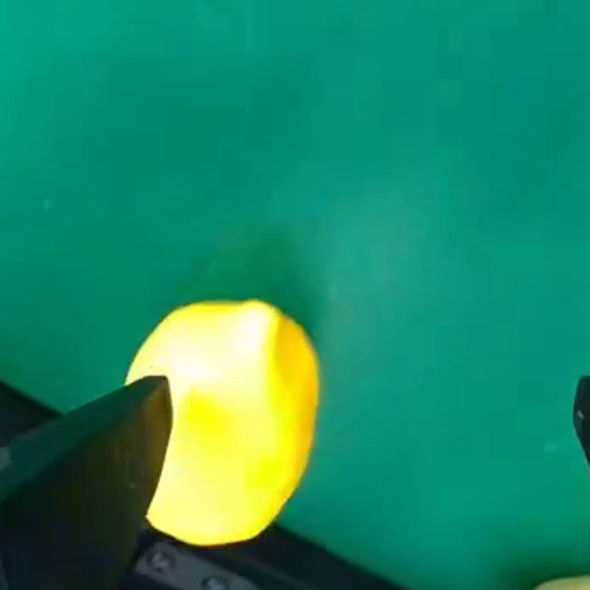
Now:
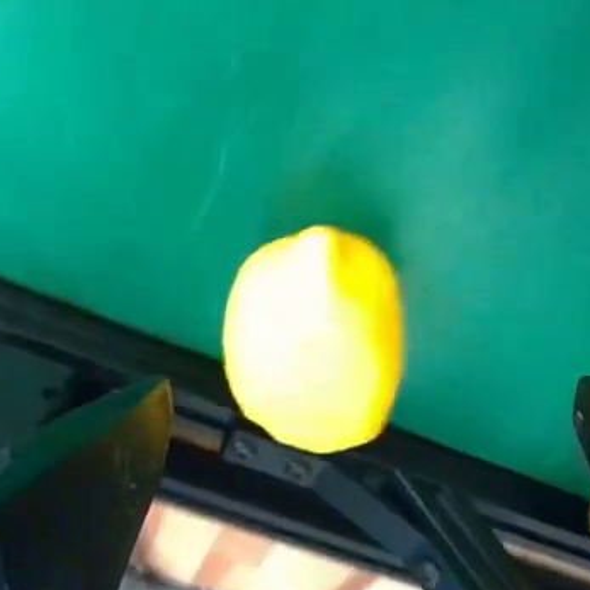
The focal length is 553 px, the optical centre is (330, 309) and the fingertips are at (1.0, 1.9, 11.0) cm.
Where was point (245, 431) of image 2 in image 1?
[164, 542]
